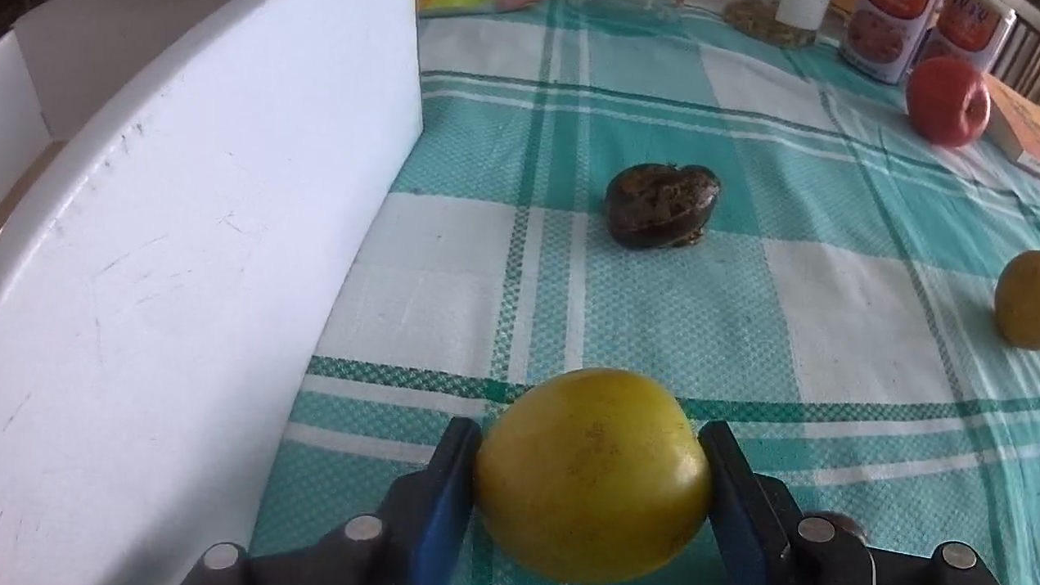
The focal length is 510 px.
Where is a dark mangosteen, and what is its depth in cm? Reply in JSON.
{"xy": [663, 207], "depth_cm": 16.9}
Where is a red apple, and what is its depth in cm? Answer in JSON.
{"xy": [949, 101], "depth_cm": 26.3}
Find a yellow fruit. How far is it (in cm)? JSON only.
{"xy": [593, 475], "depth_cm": 9.1}
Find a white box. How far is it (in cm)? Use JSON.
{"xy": [184, 218], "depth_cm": 7.4}
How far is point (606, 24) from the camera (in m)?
0.31
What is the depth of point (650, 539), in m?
0.09
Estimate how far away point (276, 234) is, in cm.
11.3
